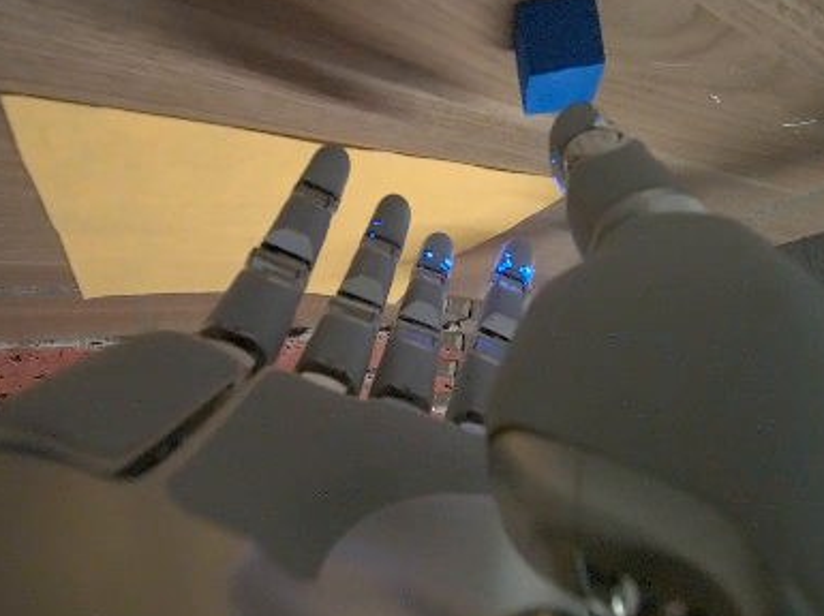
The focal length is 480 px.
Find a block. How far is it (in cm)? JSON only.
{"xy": [557, 33], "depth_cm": 16.0}
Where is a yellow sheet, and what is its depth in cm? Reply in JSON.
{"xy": [163, 189], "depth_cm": 25.2}
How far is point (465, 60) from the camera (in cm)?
18.8
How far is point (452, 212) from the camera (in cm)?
34.6
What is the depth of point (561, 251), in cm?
50.7
